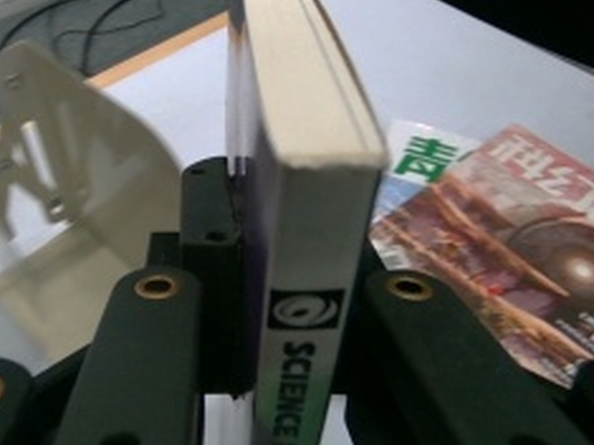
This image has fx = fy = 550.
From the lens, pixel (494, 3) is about 1.515 m away.
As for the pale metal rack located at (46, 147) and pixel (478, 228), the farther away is pixel (478, 228).
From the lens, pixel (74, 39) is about 1.611 m away.
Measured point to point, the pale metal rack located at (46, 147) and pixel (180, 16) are 1.551 m apart.
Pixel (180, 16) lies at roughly 1.745 m from the camera.
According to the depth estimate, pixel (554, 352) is 0.382 m from the camera.
